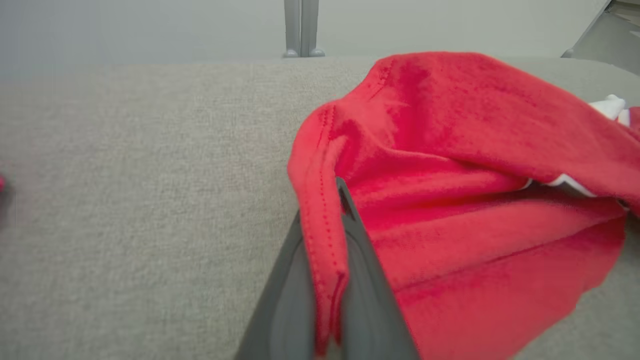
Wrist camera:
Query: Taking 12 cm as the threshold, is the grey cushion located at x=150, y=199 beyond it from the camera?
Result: yes
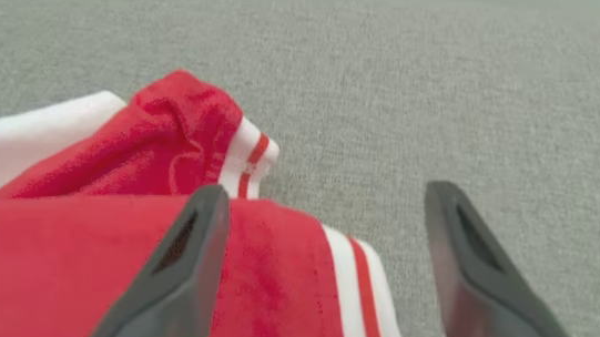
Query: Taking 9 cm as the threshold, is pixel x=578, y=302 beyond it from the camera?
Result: yes
